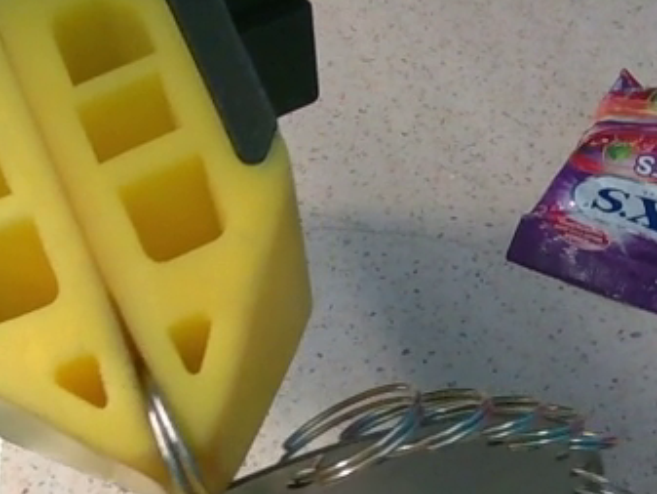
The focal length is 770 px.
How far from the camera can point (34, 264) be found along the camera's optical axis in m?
0.086

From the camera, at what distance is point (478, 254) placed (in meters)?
0.402

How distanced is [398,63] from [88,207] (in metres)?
0.472

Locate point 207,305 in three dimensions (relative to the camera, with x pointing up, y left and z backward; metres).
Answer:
(-0.006, 0.013, -0.083)

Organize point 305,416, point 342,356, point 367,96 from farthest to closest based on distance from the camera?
1. point 367,96
2. point 342,356
3. point 305,416

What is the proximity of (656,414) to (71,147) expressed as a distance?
307mm

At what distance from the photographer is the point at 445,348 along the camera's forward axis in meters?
0.360

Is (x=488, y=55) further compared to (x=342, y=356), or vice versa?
(x=488, y=55)

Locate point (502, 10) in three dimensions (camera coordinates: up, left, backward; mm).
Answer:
(166, -122, -578)

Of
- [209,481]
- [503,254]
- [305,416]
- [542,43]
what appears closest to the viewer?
[209,481]

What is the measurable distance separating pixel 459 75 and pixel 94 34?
0.449 meters

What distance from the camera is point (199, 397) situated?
8.0 cm

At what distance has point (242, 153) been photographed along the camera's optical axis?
8.7 cm

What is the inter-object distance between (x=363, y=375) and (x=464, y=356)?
0.157 feet

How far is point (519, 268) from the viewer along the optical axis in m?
0.394

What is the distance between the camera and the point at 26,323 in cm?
8.0

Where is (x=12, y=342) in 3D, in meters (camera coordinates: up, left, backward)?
(-0.010, 0.034, -0.079)

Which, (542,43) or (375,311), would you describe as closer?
(375,311)

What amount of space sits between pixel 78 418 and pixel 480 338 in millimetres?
302

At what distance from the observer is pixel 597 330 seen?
364 mm

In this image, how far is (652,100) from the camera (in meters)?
0.439

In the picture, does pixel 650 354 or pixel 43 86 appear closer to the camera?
pixel 43 86

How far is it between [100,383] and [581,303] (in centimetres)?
32.9
